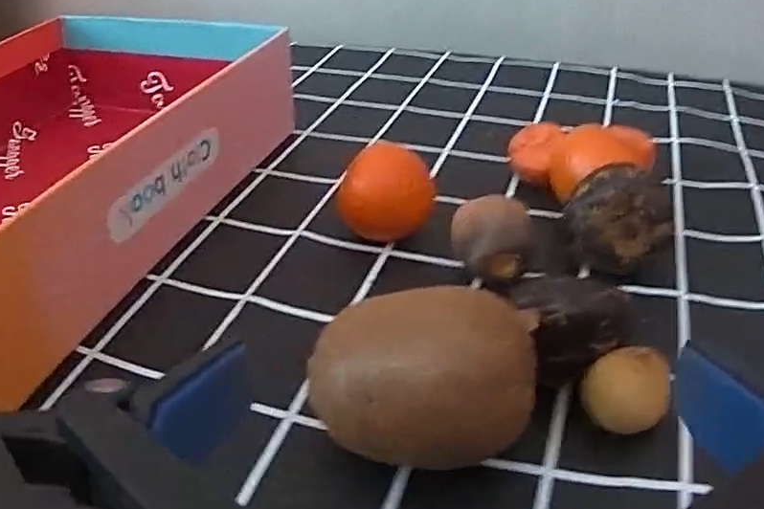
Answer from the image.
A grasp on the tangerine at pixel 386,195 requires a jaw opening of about 3.7 centimeters.
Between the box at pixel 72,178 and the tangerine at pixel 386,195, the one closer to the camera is the box.
